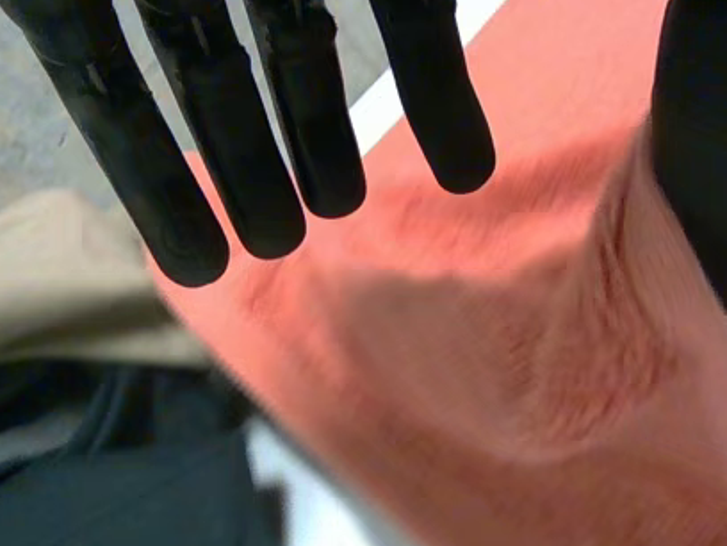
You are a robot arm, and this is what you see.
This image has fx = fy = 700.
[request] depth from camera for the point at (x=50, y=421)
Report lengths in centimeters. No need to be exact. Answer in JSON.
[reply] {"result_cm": 24}
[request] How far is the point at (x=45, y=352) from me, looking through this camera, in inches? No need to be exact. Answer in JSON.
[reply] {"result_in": 10}
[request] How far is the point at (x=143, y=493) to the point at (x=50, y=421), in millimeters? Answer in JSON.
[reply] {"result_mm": 58}
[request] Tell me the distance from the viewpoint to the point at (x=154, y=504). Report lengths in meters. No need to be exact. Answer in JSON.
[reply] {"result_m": 0.20}
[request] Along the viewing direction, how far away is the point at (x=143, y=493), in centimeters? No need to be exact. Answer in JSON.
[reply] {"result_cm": 20}
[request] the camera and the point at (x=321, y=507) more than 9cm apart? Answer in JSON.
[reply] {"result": true}
